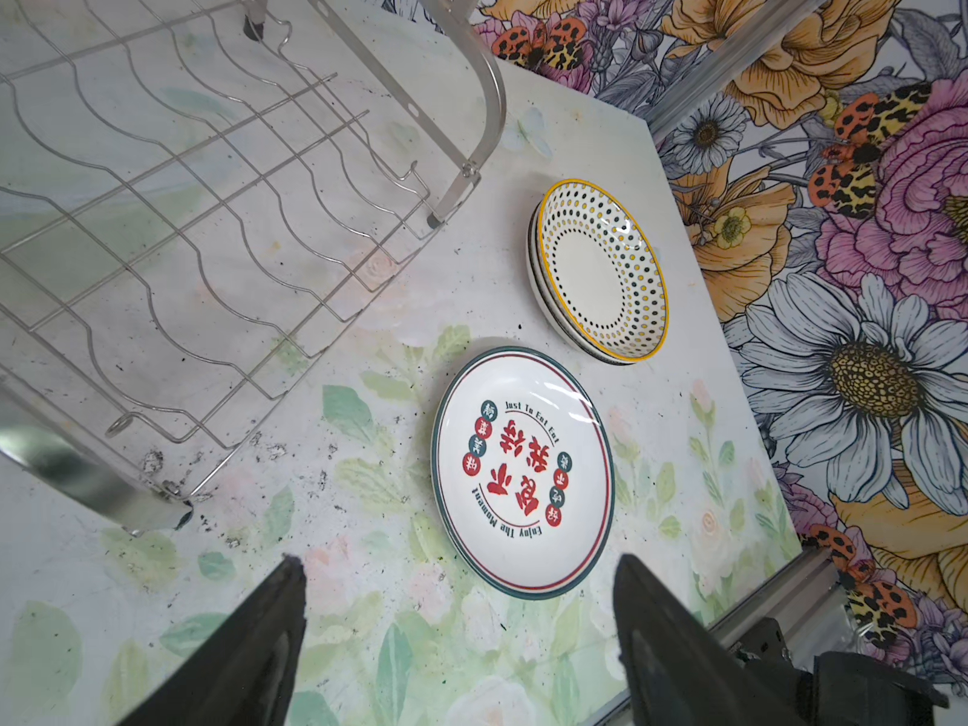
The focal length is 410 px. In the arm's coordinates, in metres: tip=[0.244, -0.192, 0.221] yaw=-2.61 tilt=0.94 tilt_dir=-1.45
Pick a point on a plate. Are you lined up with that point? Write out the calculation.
Plate: at (523, 464)
Spot straight below the gripper: (307, 541)
Error right in the image ≈ 0.178 m
Error up in the image ≈ 0.056 m
Image right, in the arm's axes = (cos(yaw), sin(yaw)) = (cos(-2.61), sin(-2.61)) = (-0.862, -0.507)
Image up, in the arm's axes = (-sin(yaw), cos(yaw)) = (0.507, -0.862)
Move = error right × image right + error up × image up = 0.178 × (-0.862, -0.507) + 0.056 × (0.507, -0.862) = (-0.125, -0.139) m
Goal = tip + move = (0.244, -0.192) + (-0.125, -0.139) = (0.119, -0.331) m
Length of the move = √((-0.125)² + (-0.139)²) = 0.187 m
Lined up (within 0.02 m)? 0.187 ≥ 0.02, so no
